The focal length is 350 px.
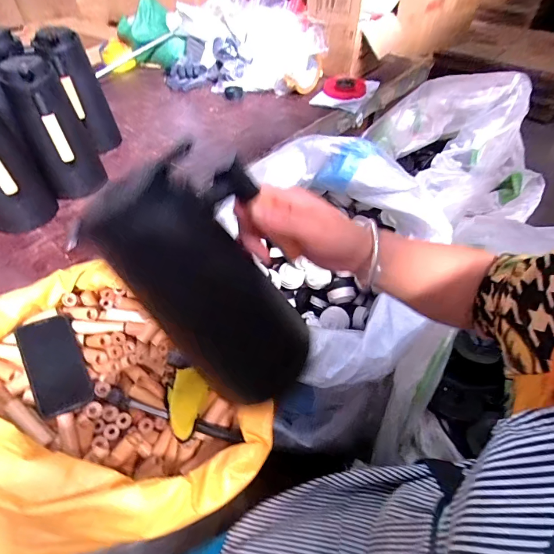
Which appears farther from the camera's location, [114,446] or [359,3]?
[359,3]

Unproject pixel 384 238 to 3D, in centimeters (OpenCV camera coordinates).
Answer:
(10.8, -3.7, 36.8)

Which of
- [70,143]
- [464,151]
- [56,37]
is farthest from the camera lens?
[464,151]

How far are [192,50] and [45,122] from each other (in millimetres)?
757

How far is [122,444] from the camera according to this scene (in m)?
0.509

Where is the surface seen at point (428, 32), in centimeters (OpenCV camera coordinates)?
(62.9, -101.5, 158.4)

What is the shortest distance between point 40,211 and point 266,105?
0.683m

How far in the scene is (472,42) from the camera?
5.915 ft

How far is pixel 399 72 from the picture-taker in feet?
3.615

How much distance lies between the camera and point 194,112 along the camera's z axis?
1.096m

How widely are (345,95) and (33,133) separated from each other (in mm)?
810

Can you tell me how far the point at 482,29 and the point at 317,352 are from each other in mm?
1919

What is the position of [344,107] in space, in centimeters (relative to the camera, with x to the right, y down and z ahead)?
(18.4, -46.3, 102.5)

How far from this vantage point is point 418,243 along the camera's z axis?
0.397 metres

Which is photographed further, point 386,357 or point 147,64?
point 147,64

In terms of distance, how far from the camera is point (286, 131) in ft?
3.539

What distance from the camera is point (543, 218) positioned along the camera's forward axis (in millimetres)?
1699

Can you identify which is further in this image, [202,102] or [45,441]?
[202,102]

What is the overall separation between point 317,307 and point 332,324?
9.2 cm

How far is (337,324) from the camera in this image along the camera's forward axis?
2.781 feet

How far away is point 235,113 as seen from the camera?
1044 millimetres

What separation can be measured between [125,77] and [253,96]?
483 millimetres

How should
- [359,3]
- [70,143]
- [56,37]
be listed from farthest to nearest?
[359,3] > [56,37] > [70,143]
